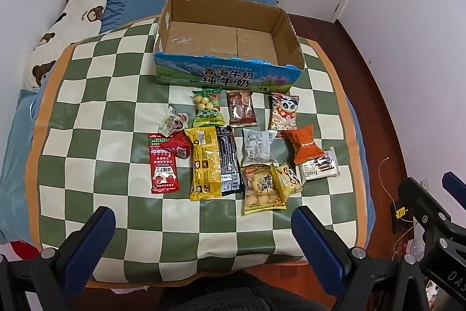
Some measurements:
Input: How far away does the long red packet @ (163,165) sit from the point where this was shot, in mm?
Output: about 424 mm
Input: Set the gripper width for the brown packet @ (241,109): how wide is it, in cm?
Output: about 6 cm
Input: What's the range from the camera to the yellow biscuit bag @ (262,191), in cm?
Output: about 41 cm
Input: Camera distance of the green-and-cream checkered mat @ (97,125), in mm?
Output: about 435 mm
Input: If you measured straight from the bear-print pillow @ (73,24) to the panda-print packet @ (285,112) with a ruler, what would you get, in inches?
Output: about 52 in
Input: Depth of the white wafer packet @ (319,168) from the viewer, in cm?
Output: about 42 cm
